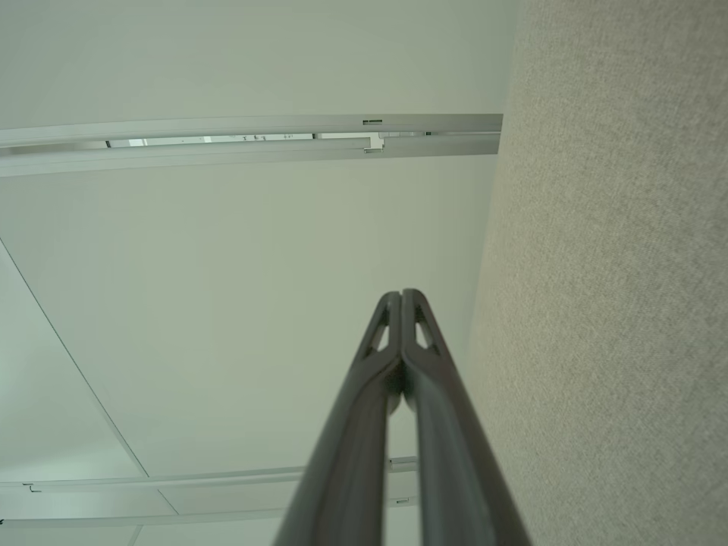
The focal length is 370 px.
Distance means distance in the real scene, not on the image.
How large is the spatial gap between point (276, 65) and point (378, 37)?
0.171 metres

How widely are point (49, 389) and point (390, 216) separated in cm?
98.9

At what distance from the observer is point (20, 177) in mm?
694

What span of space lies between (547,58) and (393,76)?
41.2cm

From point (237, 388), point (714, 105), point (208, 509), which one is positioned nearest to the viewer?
point (714, 105)

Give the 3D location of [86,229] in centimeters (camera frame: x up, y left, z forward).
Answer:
(8.6, 54.7, 75.0)

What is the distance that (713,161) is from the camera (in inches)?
4.87

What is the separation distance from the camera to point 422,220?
2.406 feet

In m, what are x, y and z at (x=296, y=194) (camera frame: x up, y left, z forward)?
(0.148, 0.127, 0.709)

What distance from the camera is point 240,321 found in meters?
0.864

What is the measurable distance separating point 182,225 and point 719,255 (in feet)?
2.598

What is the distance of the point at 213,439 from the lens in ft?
3.551

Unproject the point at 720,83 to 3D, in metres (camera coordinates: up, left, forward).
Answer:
(0.068, -0.128, 0.120)

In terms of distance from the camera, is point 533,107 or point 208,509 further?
point 208,509

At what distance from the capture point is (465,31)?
0.574 metres

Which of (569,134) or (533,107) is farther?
(533,107)

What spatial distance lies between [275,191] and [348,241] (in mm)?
169

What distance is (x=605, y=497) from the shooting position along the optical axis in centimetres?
19.3

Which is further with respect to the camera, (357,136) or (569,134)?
(357,136)

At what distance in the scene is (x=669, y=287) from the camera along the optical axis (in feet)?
0.477

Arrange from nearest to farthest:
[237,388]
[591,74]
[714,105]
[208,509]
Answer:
[714,105] < [591,74] < [237,388] < [208,509]

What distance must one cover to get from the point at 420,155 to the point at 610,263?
1.735 ft

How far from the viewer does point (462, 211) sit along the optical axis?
0.723 meters
